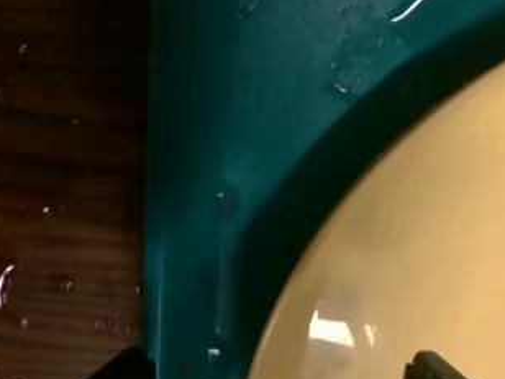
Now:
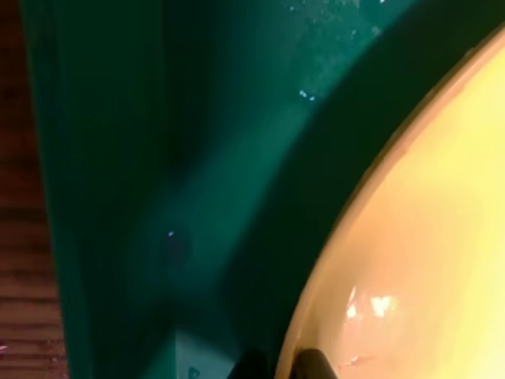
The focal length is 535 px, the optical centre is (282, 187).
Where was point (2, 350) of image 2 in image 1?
[69, 286]
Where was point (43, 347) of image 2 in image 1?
[105, 285]
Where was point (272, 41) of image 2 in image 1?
[317, 43]
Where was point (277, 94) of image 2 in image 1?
[317, 84]
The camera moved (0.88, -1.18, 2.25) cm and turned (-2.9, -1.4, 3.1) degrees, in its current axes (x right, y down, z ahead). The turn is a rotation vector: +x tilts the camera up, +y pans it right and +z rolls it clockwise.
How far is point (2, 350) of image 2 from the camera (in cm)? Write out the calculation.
In image 1: (69, 286)
Lens distortion: small
With the camera's turn undone = (69, 286) rotated by (2.9, 1.4, -3.1) degrees = (91, 268)
Disparity in x = 91 − 2 = 89 px
Pixels from centre = 91 − 282 = -191 px
Depth = (focal length × move right − pixels from centre × move ahead) ÷ disparity = (535 × 0.88 − (-191) × 2.25) ÷ 89 = (470.8 − (-429.75)) ÷ 89 = 900.55 ÷ 89 = 10.1 cm
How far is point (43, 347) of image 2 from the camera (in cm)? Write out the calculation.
In image 1: (105, 285)
Lens distortion: small
With the camera's turn undone = (105, 285) rotated by (2.9, 1.4, -3.1) degrees = (126, 266)
Disparity in x = 126 − 43 = 83 px
Pixels from centre = 126 − 282 = -156 px
Depth = (focal length × move right − pixels from centre × move ahead) ÷ disparity = (535 × 0.88 − (-156) × 2.25) ÷ 83 = (470.8 − (-351)) ÷ 83 = 821.8 ÷ 83 = 9.9 cm
